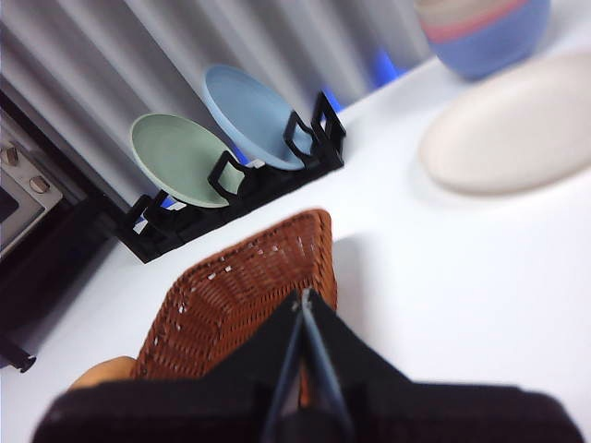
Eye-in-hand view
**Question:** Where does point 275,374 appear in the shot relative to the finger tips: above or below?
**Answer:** Below.

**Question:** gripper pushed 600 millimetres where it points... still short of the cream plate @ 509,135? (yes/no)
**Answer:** No.

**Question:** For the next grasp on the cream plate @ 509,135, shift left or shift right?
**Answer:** Right.

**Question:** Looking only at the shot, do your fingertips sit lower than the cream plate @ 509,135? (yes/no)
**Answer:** Yes.

